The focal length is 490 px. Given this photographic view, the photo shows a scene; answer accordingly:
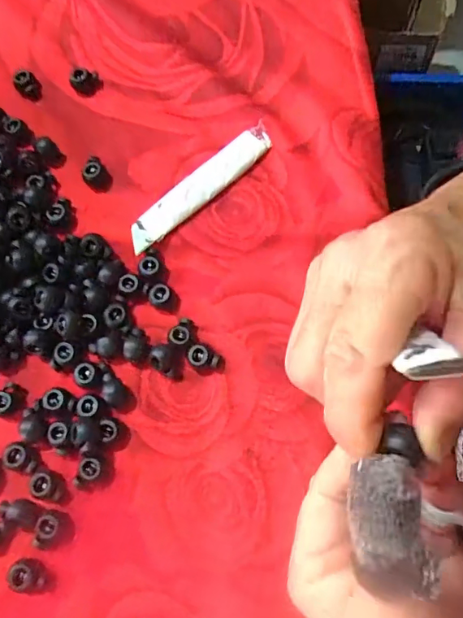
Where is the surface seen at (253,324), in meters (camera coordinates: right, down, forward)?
(0.013, 0.009, 0.290)

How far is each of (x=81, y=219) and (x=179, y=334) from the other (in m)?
0.10

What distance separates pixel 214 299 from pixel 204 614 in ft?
0.55

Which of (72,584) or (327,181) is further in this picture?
(327,181)

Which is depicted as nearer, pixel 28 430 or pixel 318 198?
pixel 28 430

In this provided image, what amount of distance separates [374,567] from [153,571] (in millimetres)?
141

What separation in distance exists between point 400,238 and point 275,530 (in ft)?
0.56

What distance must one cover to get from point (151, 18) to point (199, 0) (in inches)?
1.46

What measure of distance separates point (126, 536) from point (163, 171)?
219 mm

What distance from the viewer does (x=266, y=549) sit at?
0.830 ft

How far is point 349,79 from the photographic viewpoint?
333 millimetres

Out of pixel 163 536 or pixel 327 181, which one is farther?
pixel 327 181

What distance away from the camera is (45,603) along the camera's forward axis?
0.25 m

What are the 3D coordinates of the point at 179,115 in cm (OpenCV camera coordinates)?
(-3.5, -13.1, 33.2)

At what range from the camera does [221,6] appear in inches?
13.88

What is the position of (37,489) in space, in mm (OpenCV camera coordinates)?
(-102, 95, 260)

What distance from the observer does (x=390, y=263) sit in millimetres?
157

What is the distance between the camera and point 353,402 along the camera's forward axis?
0.16 m

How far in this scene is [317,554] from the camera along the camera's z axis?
189mm

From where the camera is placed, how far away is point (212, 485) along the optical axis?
26.7cm

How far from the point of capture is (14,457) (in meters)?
0.27

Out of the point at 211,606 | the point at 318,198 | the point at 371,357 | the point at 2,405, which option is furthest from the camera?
the point at 318,198

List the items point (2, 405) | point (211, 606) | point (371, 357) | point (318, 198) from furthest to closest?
point (318, 198), point (2, 405), point (211, 606), point (371, 357)
